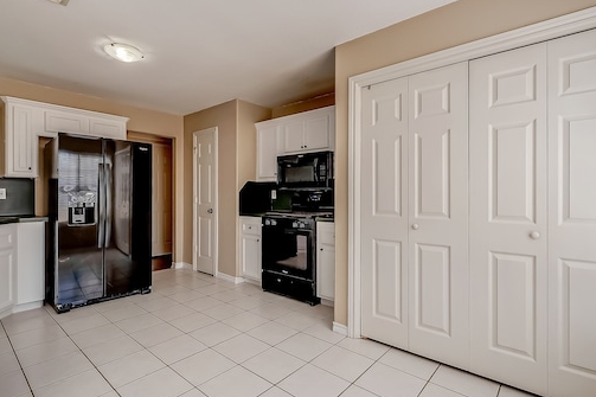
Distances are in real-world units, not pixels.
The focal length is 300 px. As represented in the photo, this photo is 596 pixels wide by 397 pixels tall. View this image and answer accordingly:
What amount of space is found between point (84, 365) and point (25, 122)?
8.86 feet

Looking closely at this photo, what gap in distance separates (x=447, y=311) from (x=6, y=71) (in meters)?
4.62

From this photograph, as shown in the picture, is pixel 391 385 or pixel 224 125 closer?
pixel 391 385

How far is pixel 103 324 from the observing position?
2705mm

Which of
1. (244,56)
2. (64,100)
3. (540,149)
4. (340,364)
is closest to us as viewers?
(540,149)

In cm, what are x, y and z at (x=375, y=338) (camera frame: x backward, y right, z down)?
(-250, 61, 112)

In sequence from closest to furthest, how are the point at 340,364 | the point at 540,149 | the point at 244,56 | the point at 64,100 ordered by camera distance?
the point at 540,149 < the point at 340,364 < the point at 244,56 < the point at 64,100

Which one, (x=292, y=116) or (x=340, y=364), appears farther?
(x=292, y=116)

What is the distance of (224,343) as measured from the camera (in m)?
2.42

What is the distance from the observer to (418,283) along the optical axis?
2.27 metres

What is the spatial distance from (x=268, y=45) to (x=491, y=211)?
2.14 meters

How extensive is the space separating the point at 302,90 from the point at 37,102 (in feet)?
9.95

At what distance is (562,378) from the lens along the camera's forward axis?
5.91 feet

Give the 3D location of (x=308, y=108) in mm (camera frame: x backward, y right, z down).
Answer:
(-4258, 135, -1273)

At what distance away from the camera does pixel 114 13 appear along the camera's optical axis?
2055mm

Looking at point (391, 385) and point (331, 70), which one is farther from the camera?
point (331, 70)

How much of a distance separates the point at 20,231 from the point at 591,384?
4610 millimetres

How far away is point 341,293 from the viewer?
2673mm

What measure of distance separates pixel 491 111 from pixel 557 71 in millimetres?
354

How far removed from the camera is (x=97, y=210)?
3.16 metres

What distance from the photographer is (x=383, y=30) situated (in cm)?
239

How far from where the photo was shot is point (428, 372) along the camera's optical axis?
2108 millimetres

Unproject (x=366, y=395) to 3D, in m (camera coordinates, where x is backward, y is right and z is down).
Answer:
(-1.85, 0.40, 1.16)
